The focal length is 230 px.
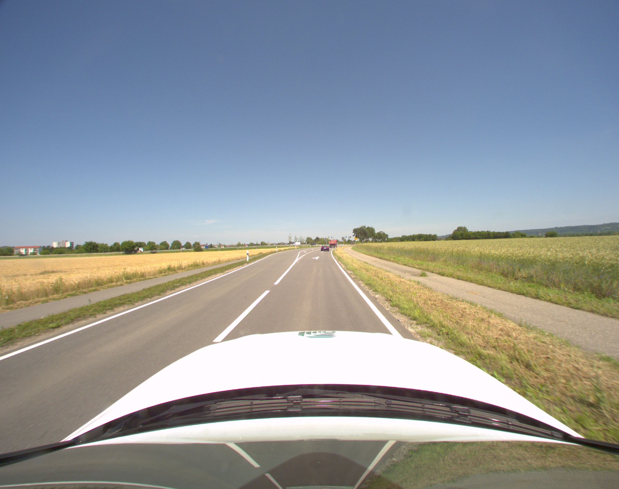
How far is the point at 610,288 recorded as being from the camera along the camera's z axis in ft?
22.4

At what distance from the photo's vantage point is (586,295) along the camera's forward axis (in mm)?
6654

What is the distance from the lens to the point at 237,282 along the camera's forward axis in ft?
30.4

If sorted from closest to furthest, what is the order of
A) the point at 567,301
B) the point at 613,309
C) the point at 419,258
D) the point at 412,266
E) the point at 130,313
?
the point at 130,313
the point at 613,309
the point at 567,301
the point at 412,266
the point at 419,258

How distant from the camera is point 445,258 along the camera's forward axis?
52.1 ft

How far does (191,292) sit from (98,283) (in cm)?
1039

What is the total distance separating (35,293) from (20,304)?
1.73 m

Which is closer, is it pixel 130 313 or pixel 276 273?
pixel 130 313

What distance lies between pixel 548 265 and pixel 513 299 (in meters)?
4.07

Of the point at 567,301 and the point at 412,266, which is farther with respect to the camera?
the point at 412,266

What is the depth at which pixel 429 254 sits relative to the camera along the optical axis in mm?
18273

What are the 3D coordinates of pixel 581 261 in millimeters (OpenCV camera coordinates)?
(9125, 622, 7890)

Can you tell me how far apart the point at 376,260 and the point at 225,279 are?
48.3 ft

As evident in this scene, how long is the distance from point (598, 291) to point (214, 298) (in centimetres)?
1151

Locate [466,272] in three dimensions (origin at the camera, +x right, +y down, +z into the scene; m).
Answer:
(7.46, 1.41, 11.28)

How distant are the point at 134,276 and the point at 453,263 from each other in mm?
21199

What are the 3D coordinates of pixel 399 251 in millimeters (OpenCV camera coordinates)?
(9432, 875, 25623)

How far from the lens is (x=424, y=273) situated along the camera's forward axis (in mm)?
11822

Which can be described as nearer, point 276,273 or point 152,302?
point 152,302

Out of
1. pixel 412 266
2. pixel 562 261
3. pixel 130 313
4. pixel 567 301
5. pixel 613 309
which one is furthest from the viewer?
pixel 412 266

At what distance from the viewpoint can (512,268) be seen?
33.8 feet

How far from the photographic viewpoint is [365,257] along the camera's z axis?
86.8 feet

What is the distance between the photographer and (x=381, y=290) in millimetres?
7328
